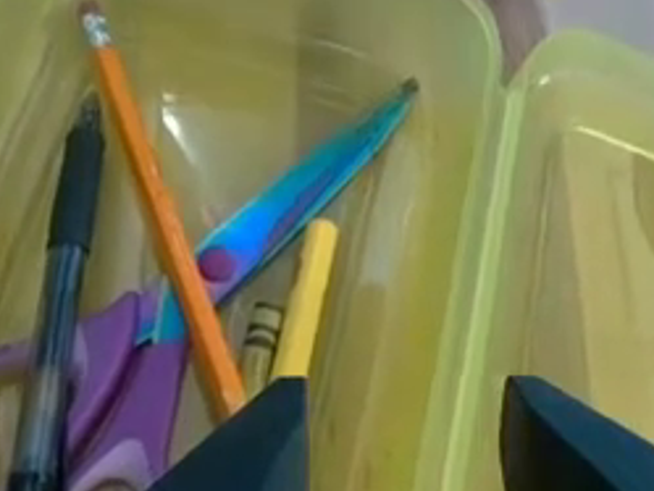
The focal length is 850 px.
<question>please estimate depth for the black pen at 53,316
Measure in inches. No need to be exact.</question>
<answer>The z-distance from the camera to the black pen at 53,316 is 9 in.</answer>
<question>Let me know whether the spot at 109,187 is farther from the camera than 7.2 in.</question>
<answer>yes</answer>
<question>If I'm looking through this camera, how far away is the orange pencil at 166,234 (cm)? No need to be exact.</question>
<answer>The range from the camera to the orange pencil at 166,234 is 23 cm.</answer>
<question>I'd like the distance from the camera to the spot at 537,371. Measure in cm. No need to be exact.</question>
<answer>The estimated depth of the spot at 537,371 from the camera is 25 cm.</answer>
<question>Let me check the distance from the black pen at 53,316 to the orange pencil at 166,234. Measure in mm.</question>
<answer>Going straight from the black pen at 53,316 to the orange pencil at 166,234 covers 36 mm.</answer>
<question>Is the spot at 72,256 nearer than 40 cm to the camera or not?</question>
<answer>yes</answer>
